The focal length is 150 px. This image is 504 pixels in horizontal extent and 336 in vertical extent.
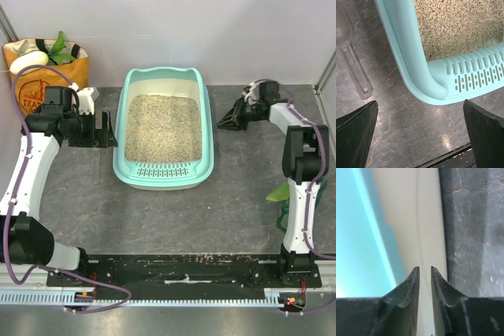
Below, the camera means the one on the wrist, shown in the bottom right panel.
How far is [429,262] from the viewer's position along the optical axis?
0.186m

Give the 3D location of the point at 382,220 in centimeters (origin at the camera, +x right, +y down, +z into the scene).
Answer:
(-3.1, -2.6, 12.6)

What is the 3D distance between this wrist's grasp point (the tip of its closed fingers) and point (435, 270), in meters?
0.020

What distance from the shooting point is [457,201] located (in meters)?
0.158

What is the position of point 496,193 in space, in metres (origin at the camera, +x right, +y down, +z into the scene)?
(0.060, -0.046, 0.116)

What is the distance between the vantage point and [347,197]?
11.3cm

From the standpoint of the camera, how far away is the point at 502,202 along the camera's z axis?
0.372ft

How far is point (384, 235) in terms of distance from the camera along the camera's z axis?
5.17 inches

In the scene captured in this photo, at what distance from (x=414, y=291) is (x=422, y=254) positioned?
0.274 ft

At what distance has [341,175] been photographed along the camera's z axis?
105mm

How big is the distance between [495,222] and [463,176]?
0.174 ft

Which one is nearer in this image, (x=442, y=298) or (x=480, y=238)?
(x=442, y=298)

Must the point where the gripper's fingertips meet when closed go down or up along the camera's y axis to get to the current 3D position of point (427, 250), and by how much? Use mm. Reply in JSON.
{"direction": "up", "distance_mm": 19}

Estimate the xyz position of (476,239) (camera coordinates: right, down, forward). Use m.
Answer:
(0.059, -0.013, 0.154)

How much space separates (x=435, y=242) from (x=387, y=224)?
0.238ft

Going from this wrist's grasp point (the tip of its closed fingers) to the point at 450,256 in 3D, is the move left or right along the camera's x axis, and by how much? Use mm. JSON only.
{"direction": "right", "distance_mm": 38}

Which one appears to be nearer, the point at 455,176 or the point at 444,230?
the point at 455,176

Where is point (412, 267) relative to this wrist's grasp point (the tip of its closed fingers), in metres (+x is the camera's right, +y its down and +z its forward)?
(-0.013, -0.001, 0.015)

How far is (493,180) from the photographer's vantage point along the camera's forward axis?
0.114m

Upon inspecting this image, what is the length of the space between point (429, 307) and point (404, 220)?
136 millimetres

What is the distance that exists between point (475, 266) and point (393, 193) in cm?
11.8

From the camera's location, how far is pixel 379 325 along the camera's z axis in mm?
34

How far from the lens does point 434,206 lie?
165 millimetres

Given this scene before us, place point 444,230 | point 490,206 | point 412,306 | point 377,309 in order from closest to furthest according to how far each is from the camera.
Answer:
point 377,309, point 412,306, point 490,206, point 444,230

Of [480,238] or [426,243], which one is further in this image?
[426,243]

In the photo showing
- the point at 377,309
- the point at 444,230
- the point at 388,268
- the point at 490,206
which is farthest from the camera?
the point at 444,230

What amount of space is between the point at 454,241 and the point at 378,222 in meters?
0.103
